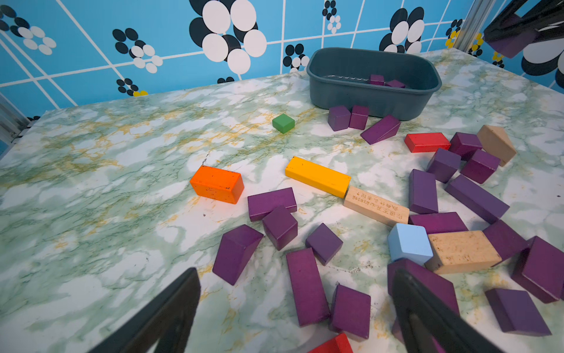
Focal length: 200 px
- How wide is the yellow bar at (316, 175) from the gripper's point of view in m?
= 0.032
- How wide is the long purple brick at (474, 197) from the gripper's point of view in m?
= 0.031
- How wide is the purple cube at (239, 241) from the gripper's point of view in m?
= 0.035
- How long is the yellow bar at (316, 175), as best you can tell in m?
= 0.089
- Along whichever side is longest, how long is the orange block at (218, 184) in m?
= 0.067
